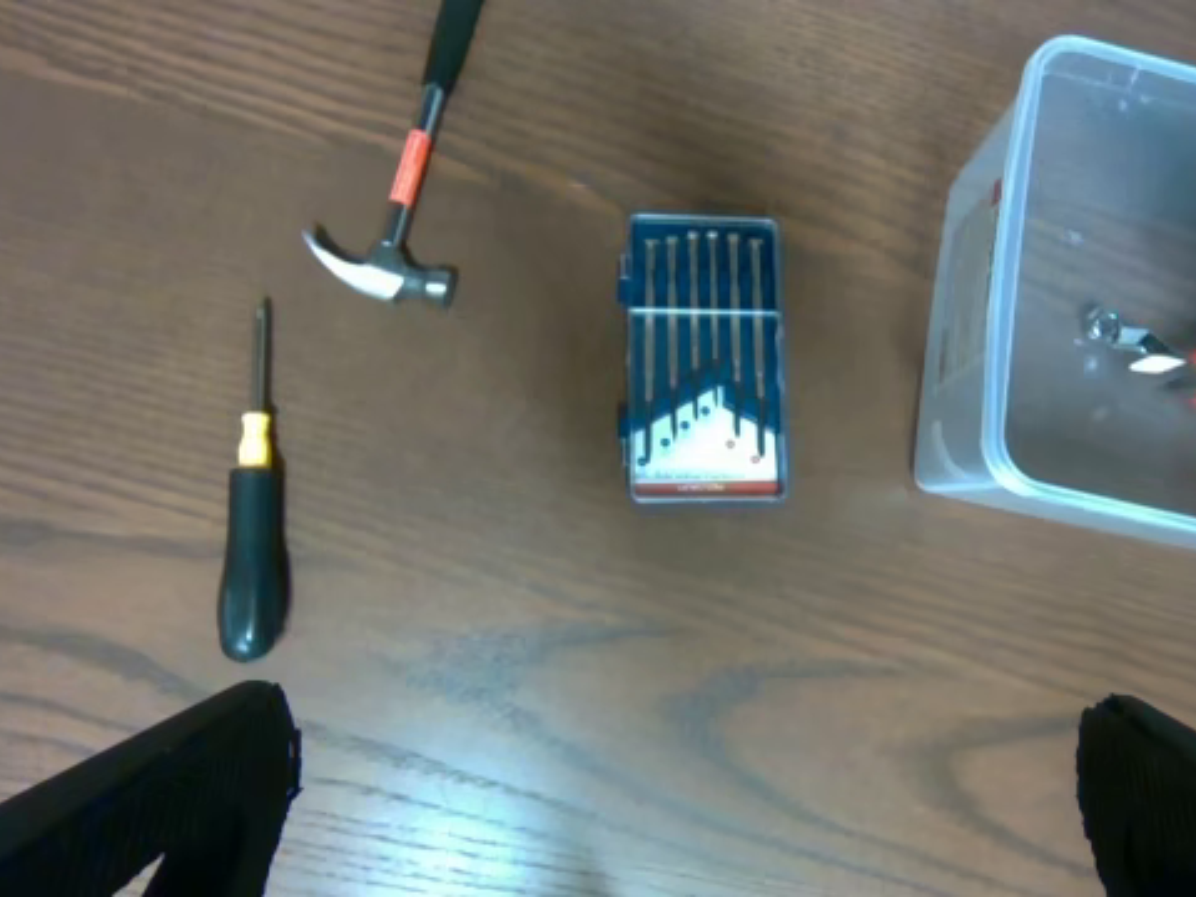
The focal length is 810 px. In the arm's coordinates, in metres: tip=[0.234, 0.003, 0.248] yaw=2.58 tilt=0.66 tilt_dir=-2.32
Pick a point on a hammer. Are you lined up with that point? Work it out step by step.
Hammer: pixel (382, 275)
Where the gripper would land, going straight down: (596, 640)
Offset right in the picture ~ -0.099 m
Offset up in the picture ~ 0.155 m
Picture right, in the arm's axes = (cos(yaw), sin(yaw)) = (cos(2.58), sin(2.58)) = (-0.846, 0.533)
Picture up, in the arm's axes = (-sin(yaw), cos(yaw)) = (-0.533, -0.846)
Move = offset right * picture right + offset up * picture up = -0.099 * (-0.846, 0.533) + 0.155 * (-0.533, -0.846) = (0.001, -0.184) m
Target = tip + move = (0.234, 0.003) + (0.001, -0.184) = (0.235, -0.181) m
Length of the move = sqrt(0.001**2 + (-0.184)**2) = 0.184 m
Lined up (within 0.02 m)? 0.184 >= 0.02, so no
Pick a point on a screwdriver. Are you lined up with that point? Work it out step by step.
Screwdriver: pixel (255, 526)
Where the gripper would land, going straight down: (596, 640)
Offset right in the picture ~ -0.138 m
Offset up in the picture ~ 0.043 m
Picture right, in the arm's axes = (cos(yaw), sin(yaw)) = (cos(2.58), sin(2.58)) = (-0.846, 0.533)
Picture up, in the arm's axes = (-sin(yaw), cos(yaw)) = (-0.533, -0.846)
Move = offset right * picture right + offset up * picture up = -0.138 * (-0.846, 0.533) + 0.043 * (-0.533, -0.846) = (0.094, -0.110) m
Target = tip + move = (0.234, 0.003) + (0.094, -0.110) = (0.328, -0.107) m
Length of the move = sqrt(0.094**2 + (-0.110)**2) = 0.145 m
Lined up (within 0.02 m)? 0.145 >= 0.02, so no
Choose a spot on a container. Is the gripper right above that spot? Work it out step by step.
Container: pixel (1147, 183)
Where the gripper would land, going straight down: (596, 640)
Offset right in the picture ~ 0.257 m
Offset up in the picture ~ 0.220 m
Picture right, in the arm's axes = (cos(yaw), sin(yaw)) = (cos(2.58), sin(2.58)) = (-0.846, 0.533)
Picture up, in the arm's axes = (-sin(yaw), cos(yaw)) = (-0.533, -0.846)
Move = offset right * picture right + offset up * picture up = 0.257 * (-0.846, 0.533) + 0.220 * (-0.533, -0.846) = (-0.335, -0.049) m
Target = tip + move = (0.234, 0.003) + (-0.335, -0.049) = (-0.101, -0.046) m
Length of the move = sqrt((-0.335)**2 + (-0.049)**2) = 0.339 m
Lined up (within 0.02 m)? 0.339 >= 0.02, so no
